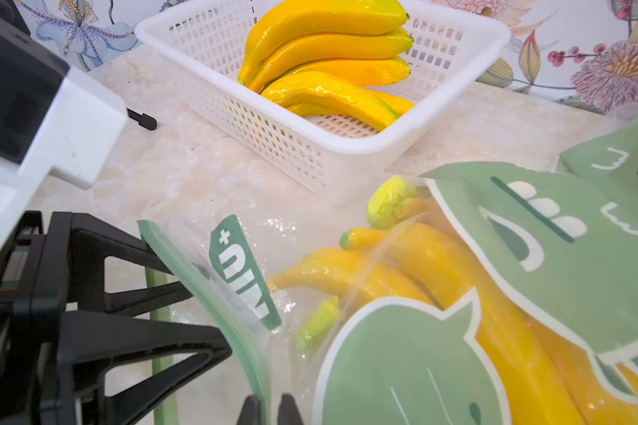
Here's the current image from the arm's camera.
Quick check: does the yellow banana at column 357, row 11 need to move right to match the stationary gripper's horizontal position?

No

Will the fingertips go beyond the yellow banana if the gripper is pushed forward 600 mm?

Yes

